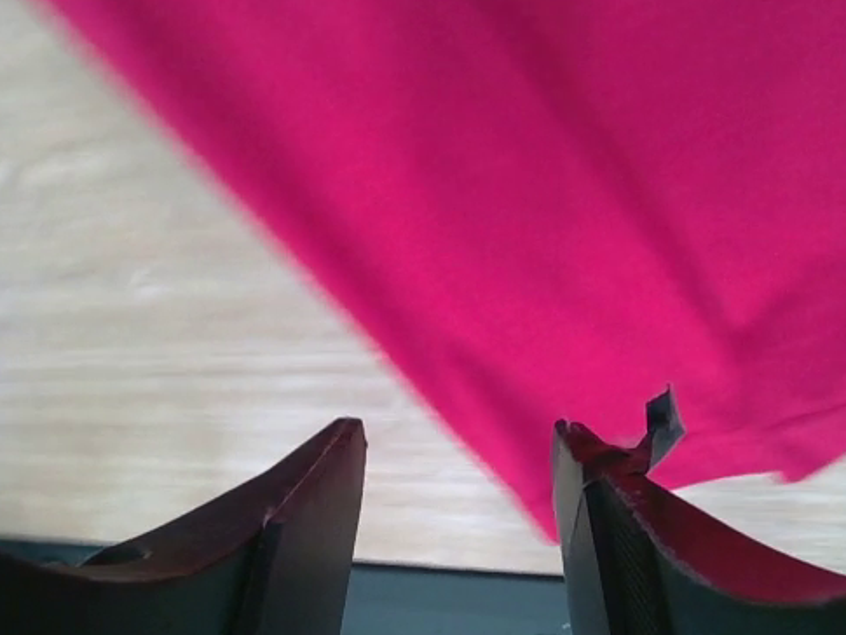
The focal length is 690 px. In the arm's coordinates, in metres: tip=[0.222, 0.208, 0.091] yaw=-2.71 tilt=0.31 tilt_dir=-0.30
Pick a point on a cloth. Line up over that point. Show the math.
Cloth: at (595, 168)
Going straight down, the gripper lands at: (518, 259)
Gap right in the image ≈ 0.019 m
Gap up in the image ≈ 0.032 m
Image right, in the arm's axes = (cos(yaw), sin(yaw)) = (cos(-2.71), sin(-2.71)) = (-0.908, -0.418)
Image up, in the arm's axes = (-sin(yaw), cos(yaw)) = (0.418, -0.908)
Move = gap right * image right + gap up * image up = 0.019 * (-0.908, -0.418) + 0.032 * (0.418, -0.908) = (-0.004, -0.037) m
Goal = tip + move = (0.222, 0.208) + (-0.004, -0.037) = (0.218, 0.171) m
Length of the move = sqrt((-0.004)^2 + (-0.037)^2) = 0.037 m
Lined up already (within 0.02 m)? 0.037 >= 0.02, so no
